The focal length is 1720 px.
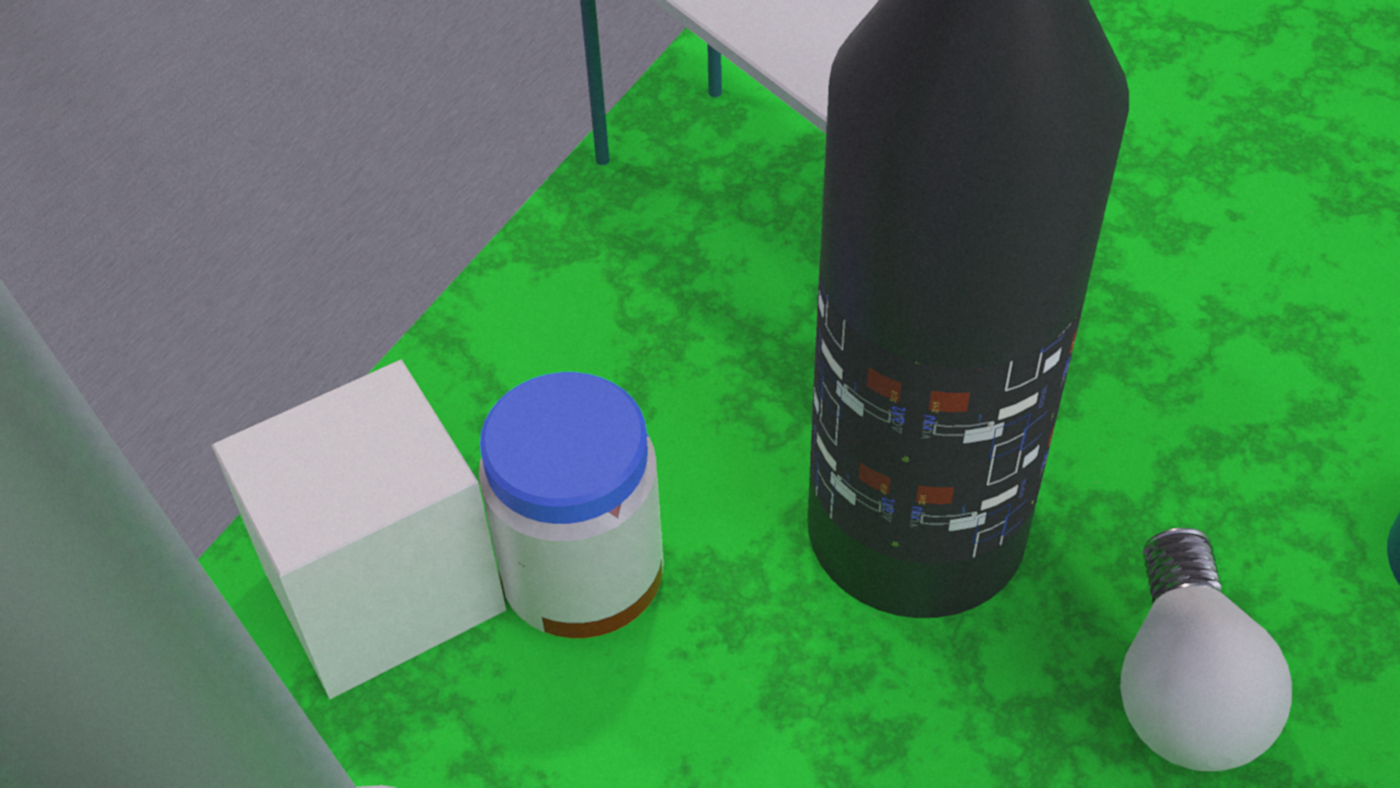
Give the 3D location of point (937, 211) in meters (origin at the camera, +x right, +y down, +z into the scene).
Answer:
(0.067, -0.052, 0.488)

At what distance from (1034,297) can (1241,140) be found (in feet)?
1.15

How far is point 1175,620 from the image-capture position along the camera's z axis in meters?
0.60

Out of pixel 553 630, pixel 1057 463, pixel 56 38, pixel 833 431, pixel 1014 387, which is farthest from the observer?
pixel 56 38

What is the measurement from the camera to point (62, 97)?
1.95m

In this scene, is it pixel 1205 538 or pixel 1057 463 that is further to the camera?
pixel 1057 463

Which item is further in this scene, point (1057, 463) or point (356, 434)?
point (1057, 463)

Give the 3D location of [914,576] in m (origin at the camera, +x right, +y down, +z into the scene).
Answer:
(0.080, 0.068, 0.639)

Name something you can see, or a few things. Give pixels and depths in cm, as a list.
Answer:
- box [365, 525]: 58.8 cm

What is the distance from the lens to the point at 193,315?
68.62 inches

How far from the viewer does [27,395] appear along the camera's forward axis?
0.756 feet

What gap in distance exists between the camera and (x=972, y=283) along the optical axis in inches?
20.00

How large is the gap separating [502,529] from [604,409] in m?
0.06

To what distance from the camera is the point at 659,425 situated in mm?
722

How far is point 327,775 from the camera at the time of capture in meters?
0.34

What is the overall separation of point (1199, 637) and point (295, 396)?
4.027ft

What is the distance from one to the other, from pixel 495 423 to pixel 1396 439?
0.37m

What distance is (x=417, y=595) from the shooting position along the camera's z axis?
62.8 centimetres
